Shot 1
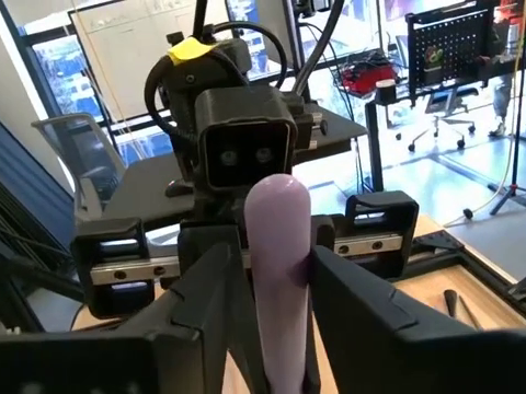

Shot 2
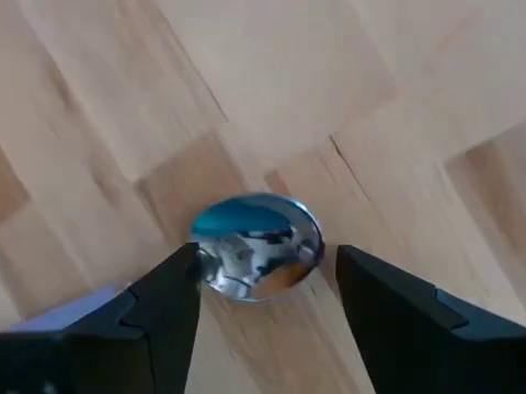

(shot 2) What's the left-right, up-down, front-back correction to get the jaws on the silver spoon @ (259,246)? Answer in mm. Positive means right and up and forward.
-6, 2, 2
